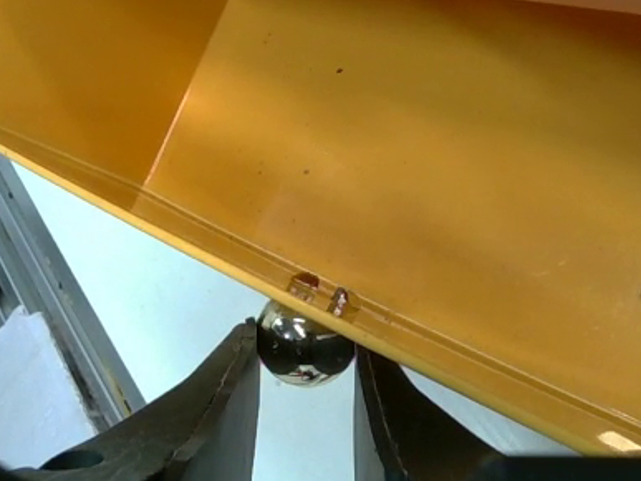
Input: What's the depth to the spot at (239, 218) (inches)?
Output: Approximately 8.2 inches.
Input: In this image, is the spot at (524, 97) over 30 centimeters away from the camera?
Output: No.
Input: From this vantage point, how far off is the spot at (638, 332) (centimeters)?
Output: Depth: 15.0 centimeters.
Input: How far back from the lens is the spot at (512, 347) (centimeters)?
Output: 16.2 centimeters from the camera.
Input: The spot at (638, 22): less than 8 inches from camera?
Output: Yes.
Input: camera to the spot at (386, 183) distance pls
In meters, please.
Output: Approximately 0.188 meters.
